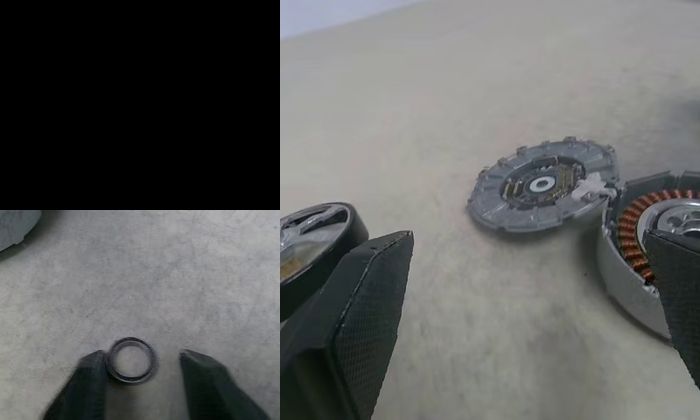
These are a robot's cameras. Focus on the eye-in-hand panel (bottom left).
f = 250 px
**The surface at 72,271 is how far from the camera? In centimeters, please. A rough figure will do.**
Around 12 cm.

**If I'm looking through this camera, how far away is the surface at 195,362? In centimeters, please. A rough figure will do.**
Around 8 cm.

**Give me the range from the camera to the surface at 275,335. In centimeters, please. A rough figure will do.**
Around 12 cm.

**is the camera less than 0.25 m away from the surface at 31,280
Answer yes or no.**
Yes.

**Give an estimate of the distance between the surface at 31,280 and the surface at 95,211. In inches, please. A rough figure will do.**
Around 2 in.

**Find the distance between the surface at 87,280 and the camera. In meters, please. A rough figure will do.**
Around 0.12 m.

